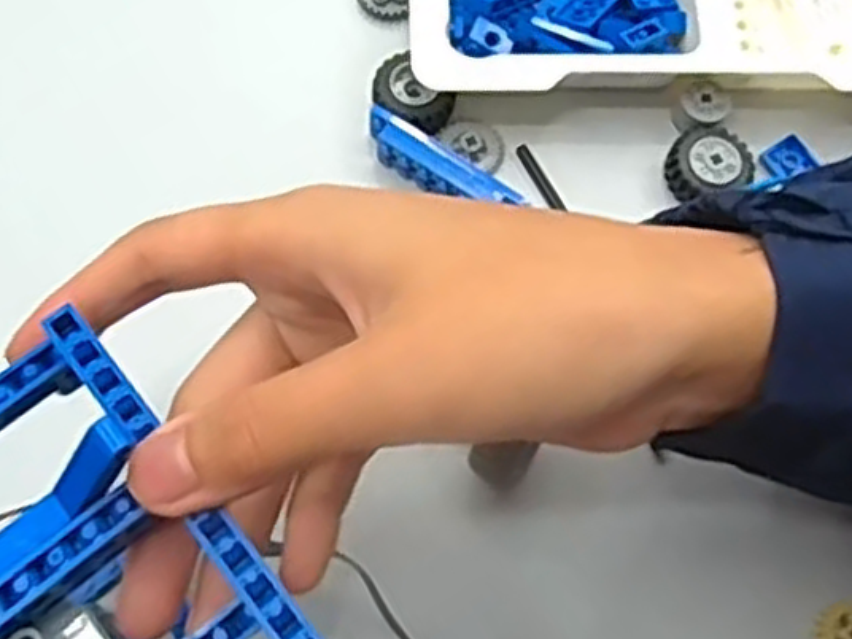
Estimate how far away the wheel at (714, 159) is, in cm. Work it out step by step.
Endpoints: (663, 167), (755, 167)
Physical size ~ 3.2 cm
Size in the image = 755 - 663 = 92 px
Focal length ~ 1080 px
Depth = focal length * physical size / size in the image = 1080 * 3.2 / 92 = 37.6 cm
